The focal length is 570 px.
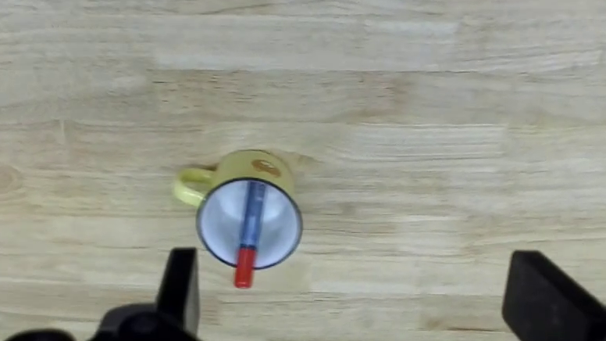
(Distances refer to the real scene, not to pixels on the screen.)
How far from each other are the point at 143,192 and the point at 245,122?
5.35 inches

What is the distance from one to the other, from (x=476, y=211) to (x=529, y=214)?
0.055 m

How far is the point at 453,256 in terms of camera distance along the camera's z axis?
0.644 m

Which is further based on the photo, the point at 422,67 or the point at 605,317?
the point at 422,67

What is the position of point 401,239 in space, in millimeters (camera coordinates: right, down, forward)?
(105, 76, 633)

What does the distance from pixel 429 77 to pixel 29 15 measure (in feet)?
1.249

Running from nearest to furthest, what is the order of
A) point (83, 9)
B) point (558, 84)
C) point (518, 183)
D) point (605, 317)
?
point (605, 317)
point (83, 9)
point (558, 84)
point (518, 183)

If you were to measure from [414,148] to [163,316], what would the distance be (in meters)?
0.499

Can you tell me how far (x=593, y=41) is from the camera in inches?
21.90

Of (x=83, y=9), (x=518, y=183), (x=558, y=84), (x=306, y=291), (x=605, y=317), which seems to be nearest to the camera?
(x=605, y=317)

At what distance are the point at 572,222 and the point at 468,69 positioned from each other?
20.8 cm

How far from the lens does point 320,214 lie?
618 mm

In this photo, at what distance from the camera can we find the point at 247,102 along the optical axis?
1.855 feet

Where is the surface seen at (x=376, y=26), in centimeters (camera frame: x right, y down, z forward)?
(6.5, -13.1, 54.2)

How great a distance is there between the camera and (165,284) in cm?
13.0

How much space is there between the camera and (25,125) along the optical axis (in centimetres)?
56.6

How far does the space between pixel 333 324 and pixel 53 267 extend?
0.334 meters

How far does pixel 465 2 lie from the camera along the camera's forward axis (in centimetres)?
53.7

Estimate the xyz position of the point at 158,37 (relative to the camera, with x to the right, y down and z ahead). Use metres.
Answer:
(-0.137, -0.125, 0.538)

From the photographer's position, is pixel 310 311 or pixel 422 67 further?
pixel 310 311

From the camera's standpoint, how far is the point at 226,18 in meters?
0.533

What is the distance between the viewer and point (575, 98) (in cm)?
57.7

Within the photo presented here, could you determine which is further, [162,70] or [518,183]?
[518,183]
